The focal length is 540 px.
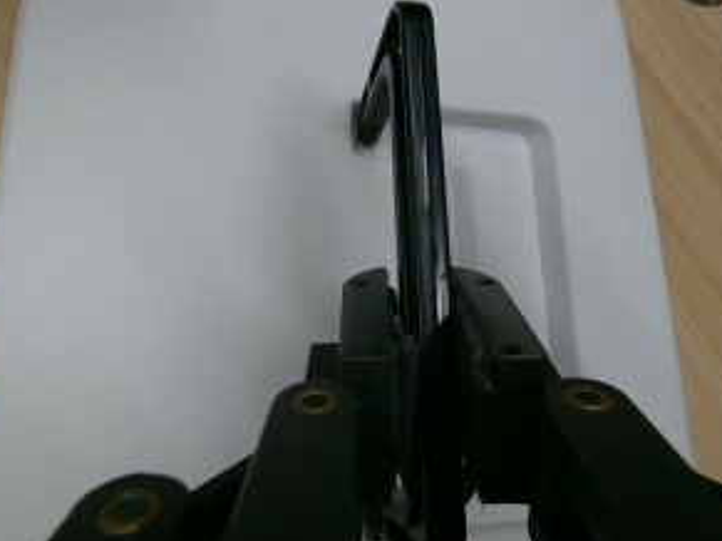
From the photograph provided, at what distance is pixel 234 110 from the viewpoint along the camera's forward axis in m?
0.14

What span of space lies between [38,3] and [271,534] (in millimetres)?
144

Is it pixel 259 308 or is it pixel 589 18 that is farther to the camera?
pixel 589 18

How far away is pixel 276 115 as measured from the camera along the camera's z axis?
0.475 feet

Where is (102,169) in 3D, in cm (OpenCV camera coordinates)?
(-6.2, -2.4, 13.0)

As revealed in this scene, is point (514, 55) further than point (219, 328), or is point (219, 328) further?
point (514, 55)

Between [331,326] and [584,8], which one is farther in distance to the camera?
[584,8]

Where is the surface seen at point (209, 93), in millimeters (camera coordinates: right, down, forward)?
(-39, -46, 141)

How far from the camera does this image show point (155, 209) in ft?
0.43

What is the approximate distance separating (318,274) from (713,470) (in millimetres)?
146

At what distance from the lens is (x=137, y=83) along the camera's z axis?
0.14 metres

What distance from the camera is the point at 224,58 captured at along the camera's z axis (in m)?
0.14

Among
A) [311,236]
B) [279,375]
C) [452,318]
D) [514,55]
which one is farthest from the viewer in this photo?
[514,55]

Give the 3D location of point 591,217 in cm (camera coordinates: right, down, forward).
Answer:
(6.6, -1.5, 15.3)

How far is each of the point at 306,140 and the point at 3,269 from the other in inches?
3.05

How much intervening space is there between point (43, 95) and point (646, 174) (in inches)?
6.51

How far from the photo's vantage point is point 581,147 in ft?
0.52

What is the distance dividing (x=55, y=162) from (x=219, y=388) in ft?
0.21

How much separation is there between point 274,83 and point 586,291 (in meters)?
0.10

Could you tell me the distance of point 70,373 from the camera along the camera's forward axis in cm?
12.0

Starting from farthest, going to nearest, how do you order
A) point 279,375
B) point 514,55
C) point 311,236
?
point 514,55 > point 311,236 > point 279,375

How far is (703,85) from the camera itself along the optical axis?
0.678ft

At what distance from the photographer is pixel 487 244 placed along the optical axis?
15.0cm
